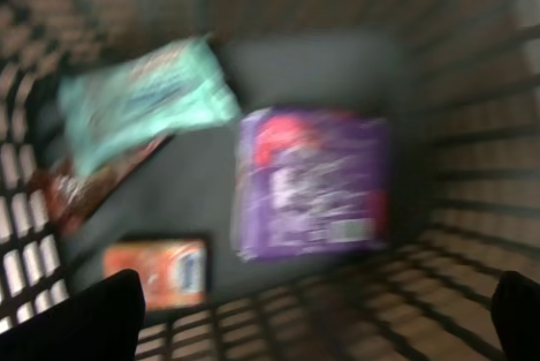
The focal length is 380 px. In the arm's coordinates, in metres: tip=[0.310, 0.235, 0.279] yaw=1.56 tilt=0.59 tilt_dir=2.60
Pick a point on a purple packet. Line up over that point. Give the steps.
Purple packet: at (309, 207)
Going straight down, the gripper lands at: (222, 206)
Error right in the picture ≈ 0.065 m
Error up in the picture ≈ 0.004 m
Picture right, in the arm's axes = (cos(yaw), sin(yaw)) = (cos(1.56), sin(1.56)) = (0.011, 1.000)
Picture up, in the arm's axes = (-sin(yaw), cos(yaw)) = (-1.000, 0.011)
Move = error right × picture right + error up × picture up = 0.065 × (0.011, 1.000) + 0.004 × (-1.000, 0.011) = (-0.003, 0.065) m
Goal = tip + move = (0.310, 0.235) + (-0.003, 0.065) = (0.307, 0.300) m
Length of the move = √((-0.003)² + 0.065²) = 0.065 m
Lined up before moving (within 0.02 m)? 0.065 ≥ 0.02, so no
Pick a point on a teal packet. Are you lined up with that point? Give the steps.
Teal packet: at (147, 97)
Going straight down, the gripper lands at: (222, 206)
Error right in the picture ≈ -0.062 m
Error up in the picture ≈ 0.087 m
Picture right, in the arm's axes = (cos(yaw), sin(yaw)) = (cos(1.56), sin(1.56)) = (0.011, 1.000)
Picture up, in the arm's axes = (-sin(yaw), cos(yaw)) = (-1.000, 0.011)
Move = error right × picture right + error up × picture up = -0.062 × (0.011, 1.000) + 0.087 × (-1.000, 0.011) = (-0.088, -0.061) m
Goal = tip + move = (0.310, 0.235) + (-0.088, -0.061) = (0.222, 0.174) m
Length of the move = √((-0.088)² + (-0.061)²) = 0.107 m
Lined up (within 0.02 m)? 0.107 ≥ 0.02, so no
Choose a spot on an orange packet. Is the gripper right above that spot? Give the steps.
Orange packet: at (168, 262)
Going straight down, the gripper lands at: (222, 206)
Error right in the picture ≈ -0.045 m
Error up in the picture ≈ -0.043 m
Picture right, in the arm's axes = (cos(yaw), sin(yaw)) = (cos(1.56), sin(1.56)) = (0.011, 1.000)
Picture up, in the arm's axes = (-sin(yaw), cos(yaw)) = (-1.000, 0.011)
Move = error right × picture right + error up × picture up = -0.045 × (0.011, 1.000) + (-0.043) × (-1.000, 0.011) = (0.043, -0.045) m
Goal = tip + move = (0.310, 0.235) + (0.043, -0.045) = (0.353, 0.190) m
Length of the move = √(0.043² + (-0.045)²) = 0.062 m
Lined up (within 0.02 m)? 0.062 ≥ 0.02, so no
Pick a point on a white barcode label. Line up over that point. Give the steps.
White barcode label: at (350, 230)
Going straight down, the gripper lands at: (222, 206)
Error right in the picture ≈ 0.102 m
Error up in the picture ≈ -0.017 m
Picture right, in the arm's axes = (cos(yaw), sin(yaw)) = (cos(1.56), sin(1.56)) = (0.011, 1.000)
Picture up, in the arm's axes = (-sin(yaw), cos(yaw)) = (-1.000, 0.011)
Move = error right × picture right + error up × picture up = 0.102 × (0.011, 1.000) + (-0.017) × (-1.000, 0.011) = (0.018, 0.102) m
Goal = tip + move = (0.310, 0.235) + (0.018, 0.102) = (0.328, 0.337) m
Length of the move = √(0.018² + 0.102²) = 0.104 m
Lined up before moving (within 0.02 m)? 0.104 ≥ 0.02, so no
